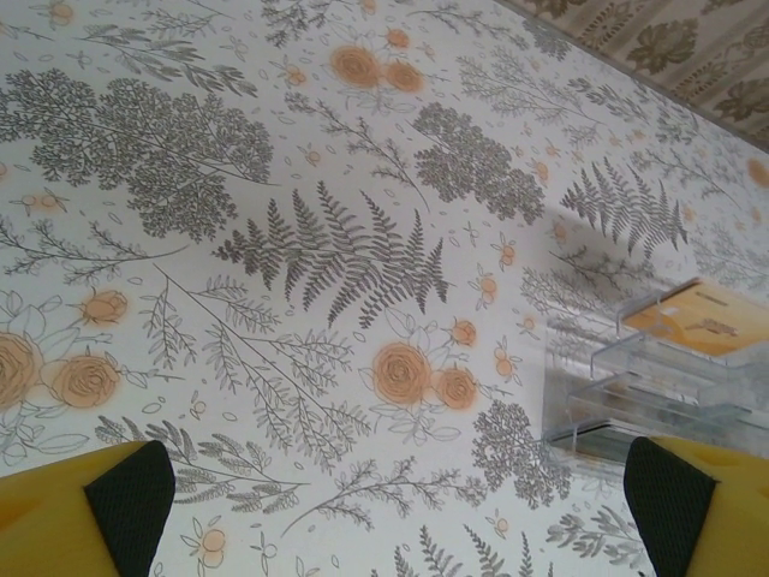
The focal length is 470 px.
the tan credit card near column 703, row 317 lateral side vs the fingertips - right
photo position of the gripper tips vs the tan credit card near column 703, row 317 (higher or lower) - lower
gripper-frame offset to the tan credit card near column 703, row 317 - 18.7 cm to the right; 6.5 cm down; 17.5 cm forward
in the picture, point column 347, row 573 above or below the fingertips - below
